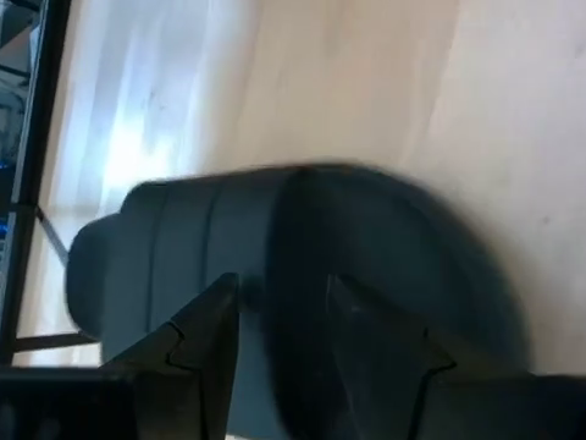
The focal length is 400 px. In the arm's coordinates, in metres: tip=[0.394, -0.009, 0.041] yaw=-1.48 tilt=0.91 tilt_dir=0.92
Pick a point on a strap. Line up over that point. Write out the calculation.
Strap: pixel (283, 262)
Spot straight below the gripper: (274, 293)
Offset right in the picture ≈ 0.003 m
Offset up in the picture ≈ 0.009 m
Picture right, in the arm's axes = (cos(yaw), sin(yaw)) = (cos(-1.48), sin(-1.48)) = (0.091, -0.996)
Picture up, in the arm's axes = (-sin(yaw), cos(yaw)) = (0.996, 0.091)
Move = offset right × picture right + offset up × picture up = 0.003 × (0.091, -0.996) + 0.009 × (0.996, 0.091) = (0.009, -0.002) m
New position = tip + move = (0.394, -0.009) + (0.009, -0.002) = (0.403, -0.011) m
Length of the move = √(0.009² + (-0.002)²) = 0.009 m
Lined up already (within 0.02 m)? 0.009 < 0.02, so yes
